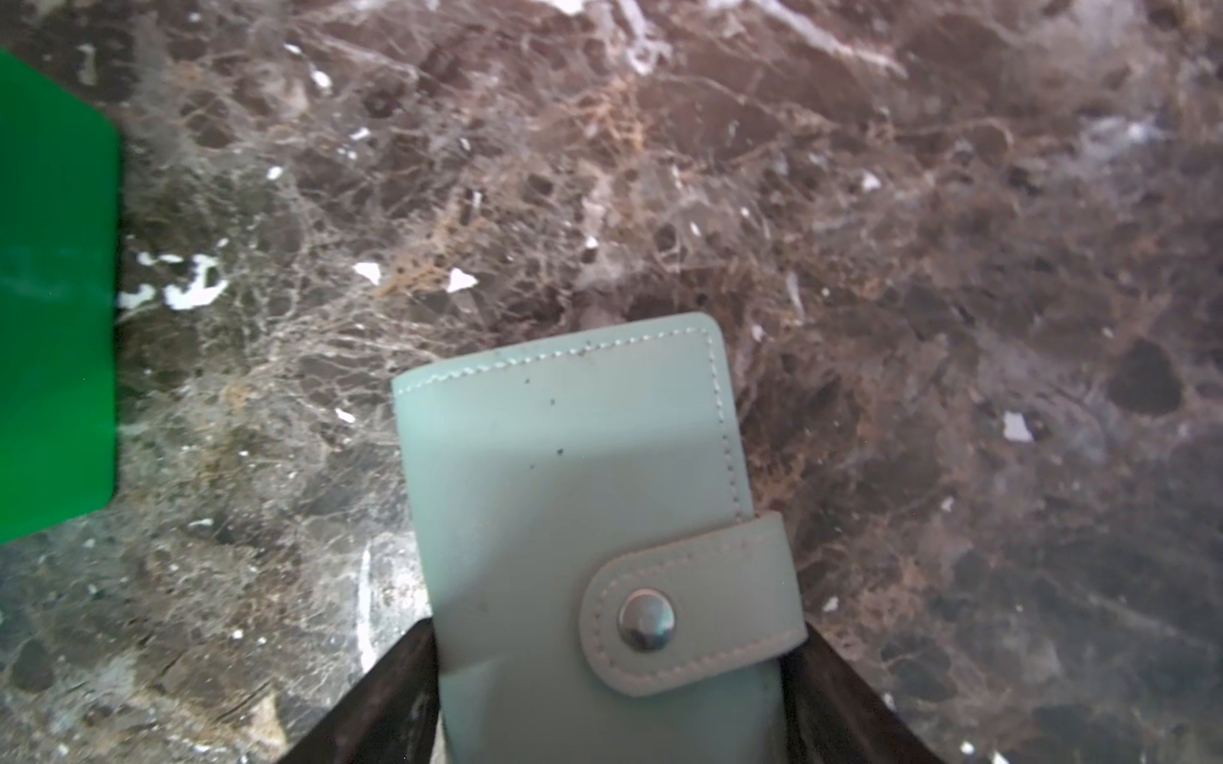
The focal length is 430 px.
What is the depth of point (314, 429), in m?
0.13
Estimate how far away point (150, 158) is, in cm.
13.2
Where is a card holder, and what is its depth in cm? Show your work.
Location: (575, 463)
Edge pixels: (427, 587), (784, 531)
Apparent size = √((784 − 427)² + (587 − 531)²) = 361 px
True size ≈ 7.4 cm
Distance = focal length × true size ÷ apparent size = 430 × 7.4 ÷ 361 = 8.8 cm
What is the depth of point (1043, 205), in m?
0.10
